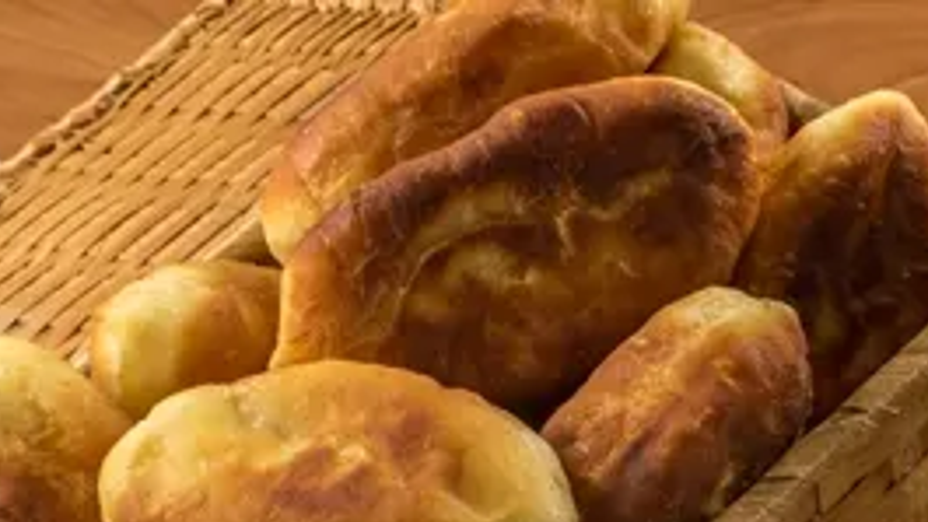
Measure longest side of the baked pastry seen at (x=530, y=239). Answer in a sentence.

It measures roughly 10.2 centimeters.

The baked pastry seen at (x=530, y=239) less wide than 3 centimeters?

no

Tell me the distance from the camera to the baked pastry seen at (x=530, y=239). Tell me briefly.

Depth: 70.7 centimeters.

